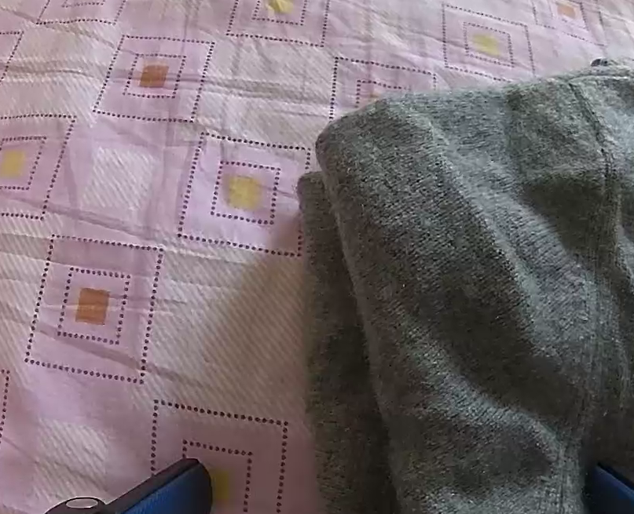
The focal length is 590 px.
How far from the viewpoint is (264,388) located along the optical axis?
14.9cm

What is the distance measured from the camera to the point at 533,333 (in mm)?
115

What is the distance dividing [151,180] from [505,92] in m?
0.106

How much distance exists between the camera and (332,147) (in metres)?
0.136

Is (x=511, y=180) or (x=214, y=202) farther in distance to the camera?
(x=214, y=202)

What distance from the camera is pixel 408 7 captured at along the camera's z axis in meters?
0.220

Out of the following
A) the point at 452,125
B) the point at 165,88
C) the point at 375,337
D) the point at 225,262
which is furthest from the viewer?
the point at 165,88

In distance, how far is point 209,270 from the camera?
0.162 m

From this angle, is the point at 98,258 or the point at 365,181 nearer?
the point at 365,181

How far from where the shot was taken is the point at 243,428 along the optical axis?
0.144 meters

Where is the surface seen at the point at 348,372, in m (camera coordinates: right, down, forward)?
(0.007, 0.027, 0.135)

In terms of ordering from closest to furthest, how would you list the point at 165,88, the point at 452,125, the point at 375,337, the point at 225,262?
1. the point at 375,337
2. the point at 452,125
3. the point at 225,262
4. the point at 165,88

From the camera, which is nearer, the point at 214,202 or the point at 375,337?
the point at 375,337

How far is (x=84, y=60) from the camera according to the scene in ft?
0.639

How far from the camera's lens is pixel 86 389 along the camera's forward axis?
0.477ft

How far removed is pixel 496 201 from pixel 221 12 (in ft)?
0.451

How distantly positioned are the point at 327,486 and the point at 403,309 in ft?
0.159

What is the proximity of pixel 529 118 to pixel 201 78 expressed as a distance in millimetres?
109

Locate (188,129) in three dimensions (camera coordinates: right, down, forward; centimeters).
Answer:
(-4.2, -4.1, 18.4)

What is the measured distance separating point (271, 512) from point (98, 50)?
0.551 feet

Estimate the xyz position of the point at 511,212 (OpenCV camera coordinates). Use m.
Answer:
(0.045, -0.011, 0.131)

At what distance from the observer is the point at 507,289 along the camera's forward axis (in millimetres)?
118

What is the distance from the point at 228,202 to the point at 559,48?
5.97 inches
